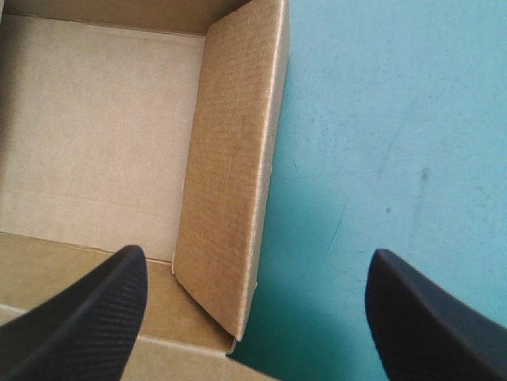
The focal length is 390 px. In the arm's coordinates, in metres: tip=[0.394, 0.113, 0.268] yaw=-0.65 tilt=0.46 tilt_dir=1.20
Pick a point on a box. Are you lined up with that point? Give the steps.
Box: at (139, 106)
Spot straight below the gripper: (283, 233)
Offset right in the picture ≈ -0.117 m
Offset up in the picture ≈ 0.098 m
Picture right, in the arm's axes = (cos(yaw), sin(yaw)) = (cos(-0.65), sin(-0.65)) = (0.796, -0.605)
Picture up, in the arm's axes = (-sin(yaw), cos(yaw)) = (0.605, 0.796)
Move = offset right × picture right + offset up × picture up = -0.117 × (0.796, -0.605) + 0.098 × (0.605, 0.796) = (-0.034, 0.149) m
Goal = tip + move = (0.394, 0.113) + (-0.034, 0.149) = (0.360, 0.262) m
Length of the move = √((-0.034)² + 0.149²) = 0.153 m
Lined up (within 0.02 m)? 0.153 ≥ 0.02, so no
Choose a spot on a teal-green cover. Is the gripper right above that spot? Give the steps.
Teal-green cover: at (391, 154)
Spot straight below the gripper: (283, 233)
Offset right in the picture ≈ 0.079 m
Offset up in the picture ≈ 0.061 m
Picture right, in the arm's axes = (cos(yaw), sin(yaw)) = (cos(-0.65), sin(-0.65)) = (0.796, -0.605)
Picture up, in the arm's axes = (-sin(yaw), cos(yaw)) = (0.605, 0.796)
Move = offset right × picture right + offset up × picture up = 0.079 × (0.796, -0.605) + 0.061 × (0.605, 0.796) = (0.100, 0.001) m
Goal = tip + move = (0.394, 0.113) + (0.100, 0.001) = (0.494, 0.114) m
Length of the move = √(0.100² + 0.001²) = 0.100 m
Lined up (within 0.02 m)? 0.100 ≥ 0.02, so no
